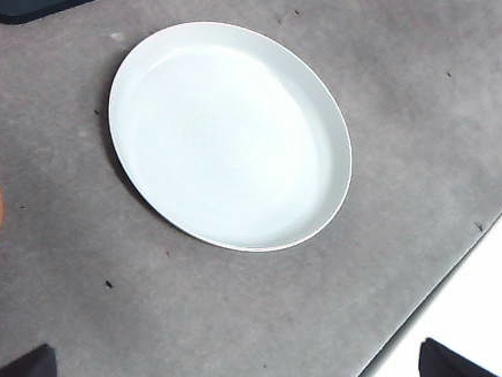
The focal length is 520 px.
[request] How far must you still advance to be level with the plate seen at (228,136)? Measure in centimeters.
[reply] 28.7 centimeters
